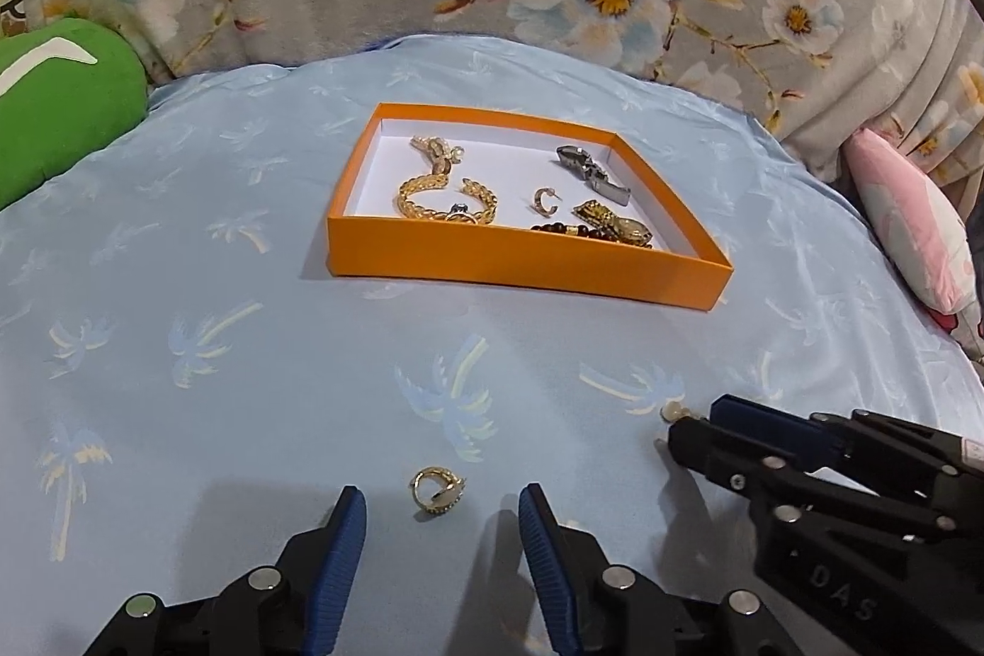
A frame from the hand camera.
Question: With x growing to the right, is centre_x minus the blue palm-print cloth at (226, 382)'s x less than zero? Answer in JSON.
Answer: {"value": "no"}

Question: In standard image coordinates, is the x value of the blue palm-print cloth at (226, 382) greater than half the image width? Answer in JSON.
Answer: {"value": "no"}

